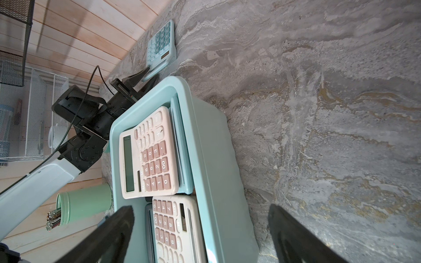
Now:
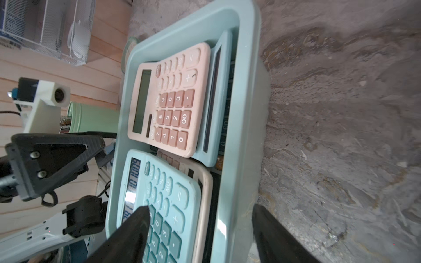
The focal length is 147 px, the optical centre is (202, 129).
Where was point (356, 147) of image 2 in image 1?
[255, 163]
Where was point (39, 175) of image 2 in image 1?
moved
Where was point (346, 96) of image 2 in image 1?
[240, 133]
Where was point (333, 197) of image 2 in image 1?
[256, 201]
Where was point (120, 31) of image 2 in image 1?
hidden
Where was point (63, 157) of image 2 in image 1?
moved
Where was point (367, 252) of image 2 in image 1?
hidden
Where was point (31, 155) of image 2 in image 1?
moved
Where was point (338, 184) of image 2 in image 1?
[256, 191]
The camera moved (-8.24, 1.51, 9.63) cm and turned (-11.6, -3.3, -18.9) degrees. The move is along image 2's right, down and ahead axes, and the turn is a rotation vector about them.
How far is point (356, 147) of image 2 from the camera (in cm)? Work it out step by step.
Match in image 1: (255, 163)
Lens distortion: small
Without the rotation = (255, 163) rotated by (11.6, 3.3, 18.9) degrees = (254, 150)
Parallax in x = 254 - 356 = -102 px
Pixels from centre = 254 - 202 = 52 px
Depth = (focal length * move right - pixels from centre * move ahead) / parallax = (147 * (-8.24) - 52 * 9.63) / (-102) = (-1211.28 - 500.76) / (-102) = -1712.04 / (-102) = 16.8 cm
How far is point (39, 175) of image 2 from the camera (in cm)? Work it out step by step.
Match in image 1: it moved, so can't triangulate
Depth by eye: about 15.9 cm
